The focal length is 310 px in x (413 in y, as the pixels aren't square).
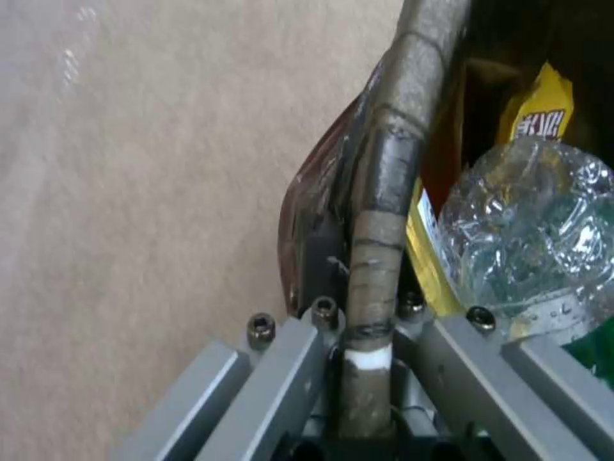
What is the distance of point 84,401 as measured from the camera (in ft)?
1.063

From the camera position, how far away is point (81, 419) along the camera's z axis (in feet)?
1.050

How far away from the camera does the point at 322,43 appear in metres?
0.461

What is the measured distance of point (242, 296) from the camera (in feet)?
1.163

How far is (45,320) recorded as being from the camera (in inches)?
13.62

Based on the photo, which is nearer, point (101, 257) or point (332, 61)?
point (101, 257)

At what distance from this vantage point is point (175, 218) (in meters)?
0.374

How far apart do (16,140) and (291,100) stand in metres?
0.362

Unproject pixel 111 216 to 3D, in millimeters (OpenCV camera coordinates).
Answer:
(-236, -16, 375)

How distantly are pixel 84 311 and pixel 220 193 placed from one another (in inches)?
7.11

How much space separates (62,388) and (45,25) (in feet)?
1.304

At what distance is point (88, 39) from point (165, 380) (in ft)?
1.276

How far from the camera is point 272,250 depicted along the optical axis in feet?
1.219

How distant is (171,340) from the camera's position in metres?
0.339

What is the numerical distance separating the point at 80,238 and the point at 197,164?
5.99 inches

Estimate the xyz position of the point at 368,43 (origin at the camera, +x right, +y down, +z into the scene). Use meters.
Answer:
(0.094, -0.216, 0.469)

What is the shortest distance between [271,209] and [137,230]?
160mm

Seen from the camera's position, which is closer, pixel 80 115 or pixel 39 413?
pixel 39 413

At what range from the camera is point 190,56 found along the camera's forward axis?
44.1cm

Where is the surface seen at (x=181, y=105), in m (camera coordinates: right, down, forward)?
(-0.167, -0.130, 0.417)

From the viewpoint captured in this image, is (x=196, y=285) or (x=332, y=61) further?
(x=332, y=61)
